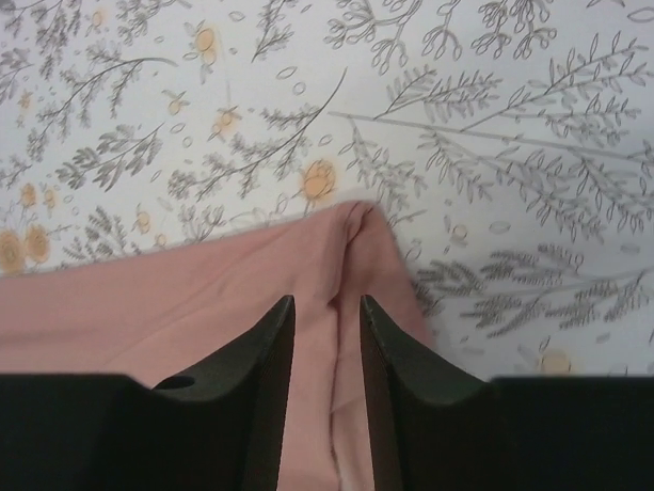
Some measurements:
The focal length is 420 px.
Input: Depth to the spot at pixel column 37, row 34, please. Answer in a sentence.
Output: In camera coordinates, the spot at pixel column 37, row 34 has a depth of 300 mm.
Input: Need to know if the spot at pixel column 281, row 468 is further from the camera than the spot at pixel column 460, row 282. Return a boolean.
Output: True
Input: I want the one farther from the camera, the spot at pixel column 347, row 196 or the spot at pixel column 643, row 69. Answer in a sentence.
Output: Of the spot at pixel column 347, row 196 and the spot at pixel column 643, row 69, the more remote from the camera is the spot at pixel column 347, row 196.
Input: I'm wondering how far the spot at pixel column 37, row 34 is from the spot at pixel column 205, row 290. Answer in a sentence.
Output: The spot at pixel column 205, row 290 and the spot at pixel column 37, row 34 are 228 mm apart.
Input: What's the distance between the spot at pixel column 281, row 468 and the spot at pixel column 347, row 196? Answer in a sentence.
Output: The actual distance between the spot at pixel column 281, row 468 and the spot at pixel column 347, row 196 is close to 157 mm.
Input: how far the spot at pixel column 140, row 215 from the spot at pixel column 643, row 69
Answer in a sentence.
Output: The spot at pixel column 643, row 69 lies at a distance from the spot at pixel column 140, row 215 of about 268 mm.
